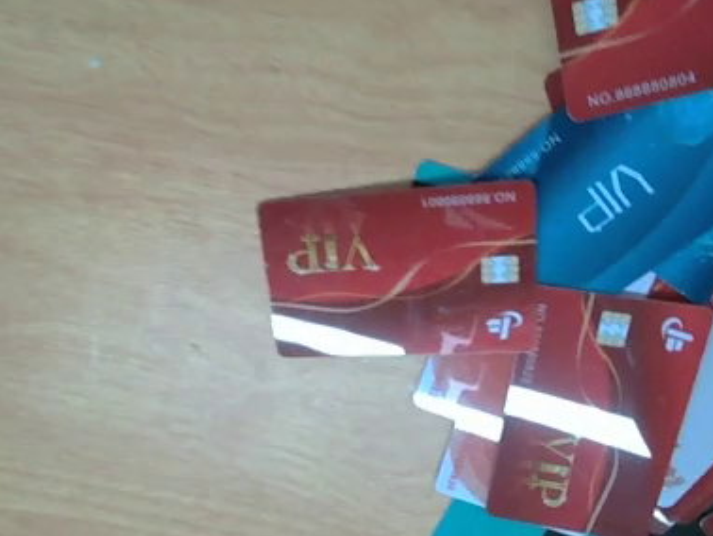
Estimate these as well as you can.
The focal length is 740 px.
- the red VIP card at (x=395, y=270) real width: 0.053 meters.
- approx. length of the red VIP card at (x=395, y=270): 0.084 meters.
